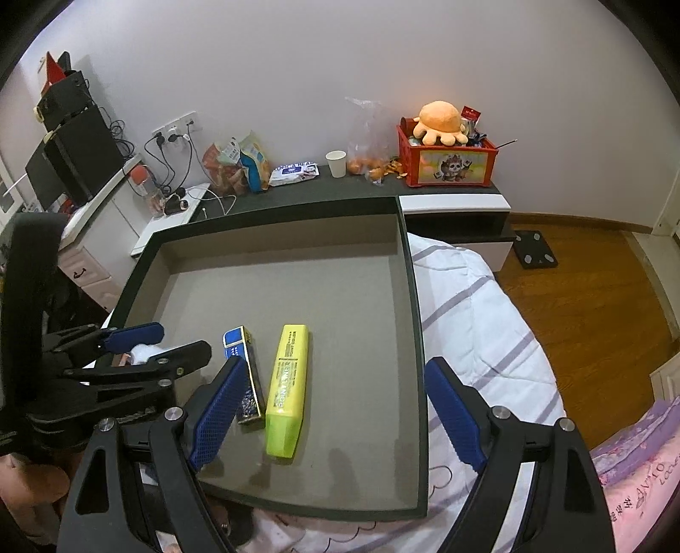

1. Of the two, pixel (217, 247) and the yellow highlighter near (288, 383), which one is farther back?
Pixel (217, 247)
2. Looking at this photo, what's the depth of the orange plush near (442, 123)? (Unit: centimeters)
66.7 cm
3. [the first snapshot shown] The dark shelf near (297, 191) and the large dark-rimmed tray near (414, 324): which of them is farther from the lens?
The dark shelf
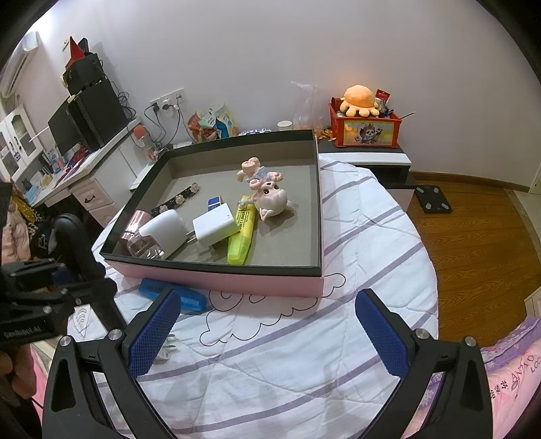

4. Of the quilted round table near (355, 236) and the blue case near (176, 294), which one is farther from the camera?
The quilted round table
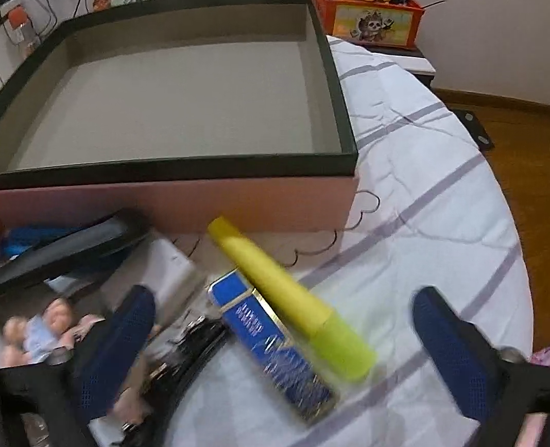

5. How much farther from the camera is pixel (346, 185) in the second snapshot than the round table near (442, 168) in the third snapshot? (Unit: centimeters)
8.1 cm
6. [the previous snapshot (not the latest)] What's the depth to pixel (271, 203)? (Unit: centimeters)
24.0 cm
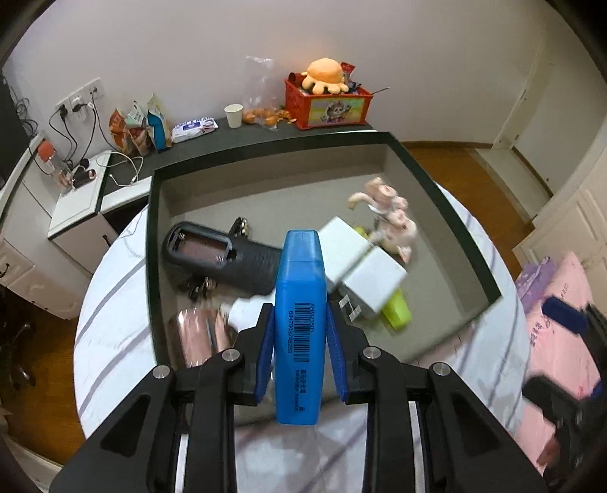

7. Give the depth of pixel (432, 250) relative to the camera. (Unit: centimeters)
23.7 cm
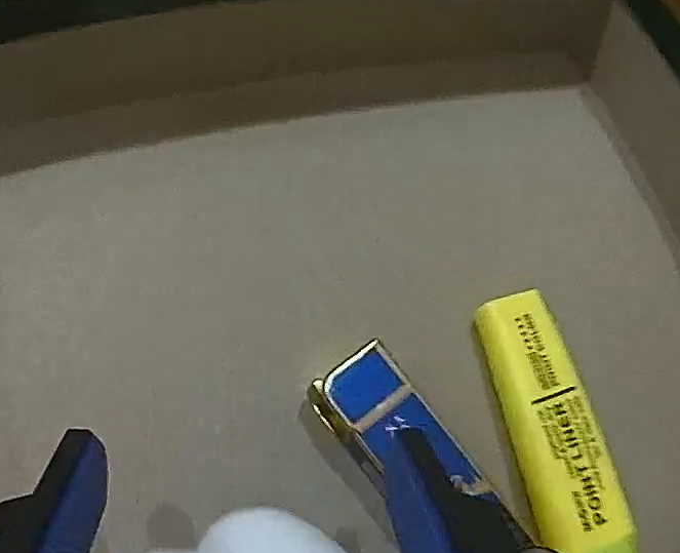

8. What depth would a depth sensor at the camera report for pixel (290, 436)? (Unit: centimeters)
15.8 cm
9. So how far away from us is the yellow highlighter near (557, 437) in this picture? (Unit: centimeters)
15.6 cm
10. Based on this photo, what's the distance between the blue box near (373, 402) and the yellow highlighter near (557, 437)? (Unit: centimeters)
5.2 cm
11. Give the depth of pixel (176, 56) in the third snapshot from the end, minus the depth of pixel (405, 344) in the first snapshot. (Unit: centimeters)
7.9 cm
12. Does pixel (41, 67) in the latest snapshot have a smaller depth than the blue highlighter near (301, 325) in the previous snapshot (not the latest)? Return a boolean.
False
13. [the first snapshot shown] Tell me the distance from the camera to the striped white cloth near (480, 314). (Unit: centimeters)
20.0 cm
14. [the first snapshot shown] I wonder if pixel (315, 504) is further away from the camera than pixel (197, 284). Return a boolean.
False
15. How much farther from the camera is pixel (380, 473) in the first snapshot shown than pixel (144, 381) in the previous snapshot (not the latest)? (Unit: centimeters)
8.8 cm
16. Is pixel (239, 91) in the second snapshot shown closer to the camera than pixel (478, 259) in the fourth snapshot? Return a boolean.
False
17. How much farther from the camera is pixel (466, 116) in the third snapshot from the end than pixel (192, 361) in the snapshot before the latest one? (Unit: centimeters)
117.3 cm
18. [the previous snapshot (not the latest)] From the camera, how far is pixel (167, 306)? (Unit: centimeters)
16.4 cm
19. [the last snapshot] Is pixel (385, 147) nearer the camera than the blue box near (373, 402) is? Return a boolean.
False
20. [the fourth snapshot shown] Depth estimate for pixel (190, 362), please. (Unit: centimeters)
12.9 cm
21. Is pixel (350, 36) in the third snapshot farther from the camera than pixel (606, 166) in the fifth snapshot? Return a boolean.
True
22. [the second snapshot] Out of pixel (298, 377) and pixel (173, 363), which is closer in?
Pixel (298, 377)
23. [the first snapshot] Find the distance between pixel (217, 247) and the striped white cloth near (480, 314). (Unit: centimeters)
27.4 cm
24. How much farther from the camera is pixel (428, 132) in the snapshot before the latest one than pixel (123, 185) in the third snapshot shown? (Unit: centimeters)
133.3 cm
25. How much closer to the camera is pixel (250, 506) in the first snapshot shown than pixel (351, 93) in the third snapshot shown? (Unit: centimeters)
11.5 cm
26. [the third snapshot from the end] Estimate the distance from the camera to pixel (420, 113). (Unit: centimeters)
23.0 cm
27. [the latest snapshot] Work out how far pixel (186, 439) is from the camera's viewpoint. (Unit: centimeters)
15.3 cm
